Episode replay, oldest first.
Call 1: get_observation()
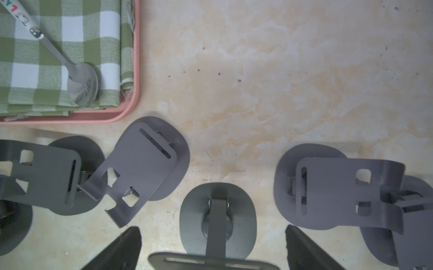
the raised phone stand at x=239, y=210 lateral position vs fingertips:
Right 3 centimeters
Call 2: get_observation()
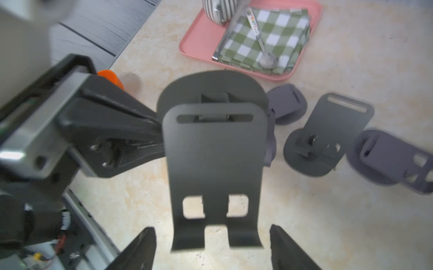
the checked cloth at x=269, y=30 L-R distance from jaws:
Right 12 centimeters
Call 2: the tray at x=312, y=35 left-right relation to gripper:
Right
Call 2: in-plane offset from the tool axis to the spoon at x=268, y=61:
Right 11 centimeters; up 9 centimeters
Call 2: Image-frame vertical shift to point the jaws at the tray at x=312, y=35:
Up
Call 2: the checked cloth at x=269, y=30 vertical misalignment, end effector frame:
Up 15 centimeters
